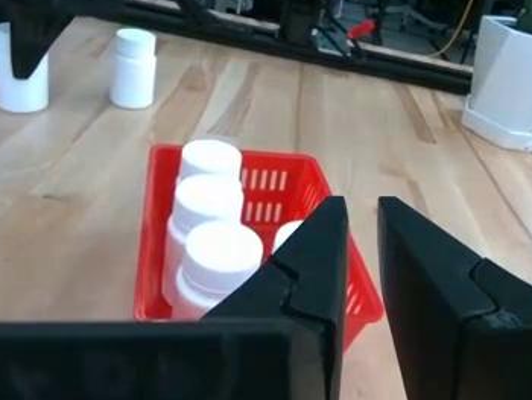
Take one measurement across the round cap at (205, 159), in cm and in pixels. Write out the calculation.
Real span ~ 3.5 cm
Edge pixels: (181, 159), (240, 159)
Apparent span = 240 - 181 = 59 px
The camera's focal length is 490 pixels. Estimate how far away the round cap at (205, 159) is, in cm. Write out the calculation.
Distance = focal length * real span / apparent span = 490 * 3.5 / 59 = 29.1 cm
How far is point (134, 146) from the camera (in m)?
0.433
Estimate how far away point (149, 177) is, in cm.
29.4
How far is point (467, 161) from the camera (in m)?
0.559
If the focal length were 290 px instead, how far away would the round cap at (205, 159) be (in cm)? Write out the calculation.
Distance = focal length * real span / apparent span = 290 * 3.5 / 59 = 17.2 cm
